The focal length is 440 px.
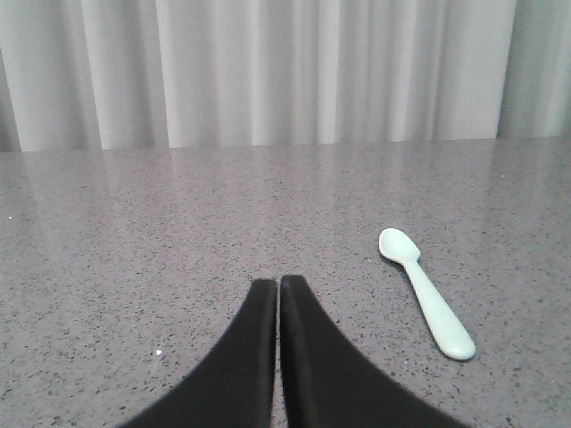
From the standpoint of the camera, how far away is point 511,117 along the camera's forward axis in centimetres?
79.0

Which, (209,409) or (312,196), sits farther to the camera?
(312,196)

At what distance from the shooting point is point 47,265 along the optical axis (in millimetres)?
388

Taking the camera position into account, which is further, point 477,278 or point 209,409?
point 477,278

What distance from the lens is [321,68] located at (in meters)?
0.736

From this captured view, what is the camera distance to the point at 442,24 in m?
0.736

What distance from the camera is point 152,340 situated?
11.48 inches

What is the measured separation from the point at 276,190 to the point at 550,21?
55.2 centimetres

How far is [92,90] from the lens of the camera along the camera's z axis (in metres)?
0.748

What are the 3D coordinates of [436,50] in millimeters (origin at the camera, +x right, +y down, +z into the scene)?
(271, -244, 750)

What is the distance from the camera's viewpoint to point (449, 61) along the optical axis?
0.757 m

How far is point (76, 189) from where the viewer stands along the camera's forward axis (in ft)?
1.874

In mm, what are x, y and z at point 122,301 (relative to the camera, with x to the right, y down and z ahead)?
(-115, 81, 333)

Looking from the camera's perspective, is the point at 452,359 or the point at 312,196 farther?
the point at 312,196

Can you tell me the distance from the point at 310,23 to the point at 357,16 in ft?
0.253

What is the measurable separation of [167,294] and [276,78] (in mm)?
497

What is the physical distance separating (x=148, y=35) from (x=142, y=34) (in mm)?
14

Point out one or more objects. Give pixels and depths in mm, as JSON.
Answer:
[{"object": "spoon", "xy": [427, 302], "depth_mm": 308}]
